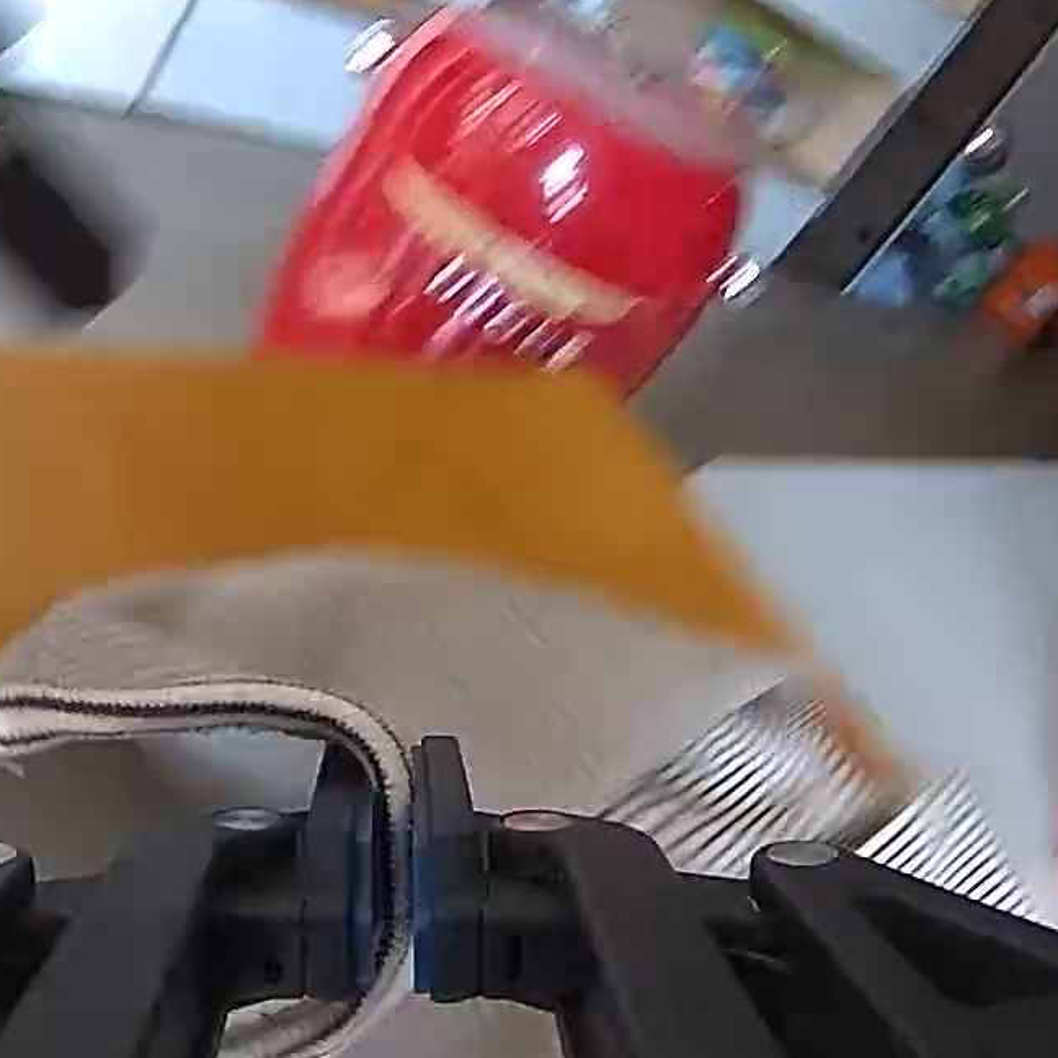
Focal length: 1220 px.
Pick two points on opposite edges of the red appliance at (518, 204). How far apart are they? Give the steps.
Physical size: about 25.6 cm
Edge pixels: (329, 163), (729, 251)
Size in the image = sqrt((729 - 329)^2 + (251 - 163)^2) = 410 px
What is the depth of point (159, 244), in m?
1.42
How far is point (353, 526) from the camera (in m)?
0.34
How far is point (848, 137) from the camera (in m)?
2.55
